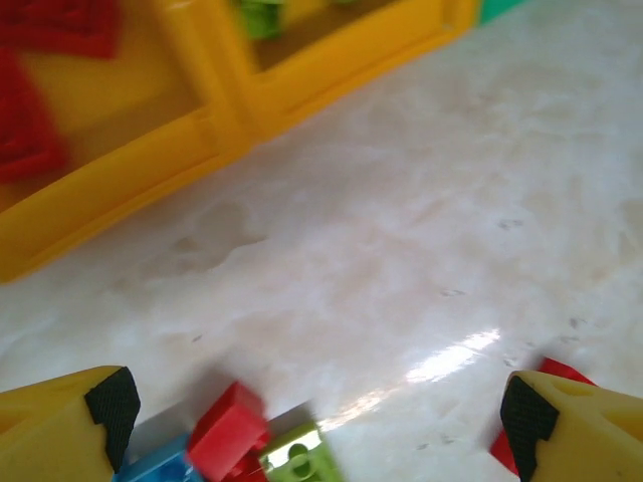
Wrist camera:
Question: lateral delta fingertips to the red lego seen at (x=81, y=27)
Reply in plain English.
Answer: Measured left/right from the fingertips, the red lego seen at (x=81, y=27) sits 102 mm to the left.

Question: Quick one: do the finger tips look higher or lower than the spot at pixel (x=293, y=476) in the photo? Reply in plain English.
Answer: The finger tips are higher in the photo.

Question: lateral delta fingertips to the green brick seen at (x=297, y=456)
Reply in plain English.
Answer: Measured left/right from the fingertips, the green brick seen at (x=297, y=456) sits 10 mm to the left.

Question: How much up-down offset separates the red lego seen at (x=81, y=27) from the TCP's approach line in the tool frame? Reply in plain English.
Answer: The TCP, moving up or down in the tool frame to center on the red lego seen at (x=81, y=27), needs to go 82 mm up.

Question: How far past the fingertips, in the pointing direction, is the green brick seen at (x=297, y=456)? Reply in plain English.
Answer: Depth-wise, along the approach, the green brick seen at (x=297, y=456) lies in front of the fingers by 59 mm.

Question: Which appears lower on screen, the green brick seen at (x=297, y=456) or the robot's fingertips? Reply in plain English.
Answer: In the 2D image, the green brick seen at (x=297, y=456) appears lower than the robot's fingertips.

